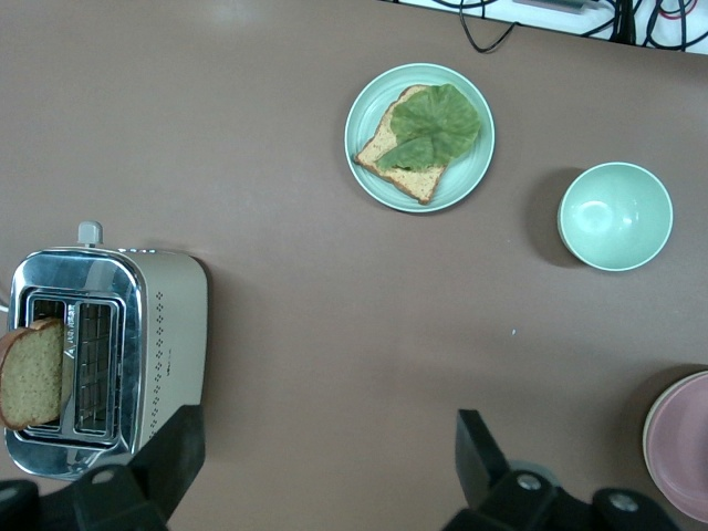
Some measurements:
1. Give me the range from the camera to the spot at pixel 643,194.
The distance from the camera to the spot at pixel 643,194 is 53.8 centimetres.
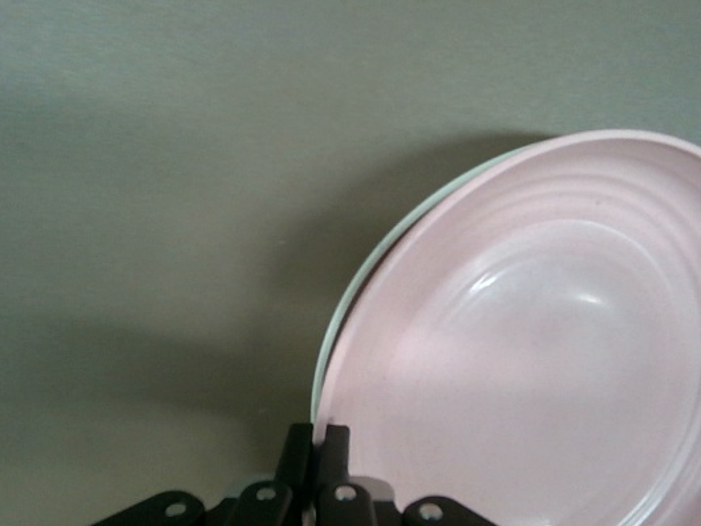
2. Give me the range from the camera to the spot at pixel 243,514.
The distance from the camera to the spot at pixel 243,514 is 10.9 centimetres.
